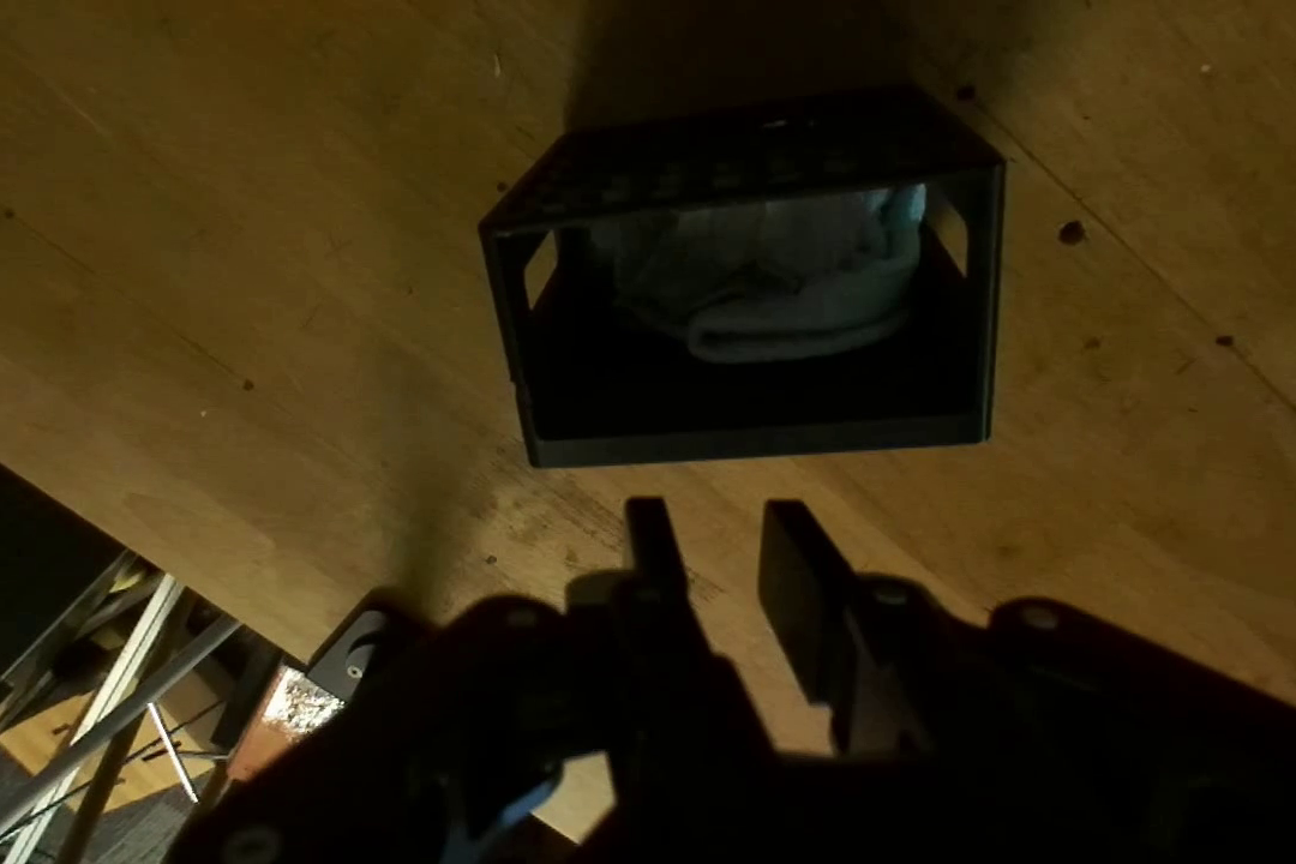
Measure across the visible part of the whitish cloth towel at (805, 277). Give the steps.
Physical span ≈ 9.9 cm
Edge pixels: (618, 298), (916, 265)
Span in the image = sqrt((916 - 618)^2 + (298 - 265)^2) = 300 px
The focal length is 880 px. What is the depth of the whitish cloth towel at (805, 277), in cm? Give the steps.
Depth = focal length * physical span / span in the image = 880 * 9.9 / 300 = 29.0 cm
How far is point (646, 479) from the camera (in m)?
0.43
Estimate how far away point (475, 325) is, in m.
0.40
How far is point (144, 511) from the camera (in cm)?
50.2
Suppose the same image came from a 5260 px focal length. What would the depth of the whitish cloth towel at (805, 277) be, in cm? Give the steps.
Depth = focal length * physical span / span in the image = 5260 * 9.9 / 300 = 173.6 cm
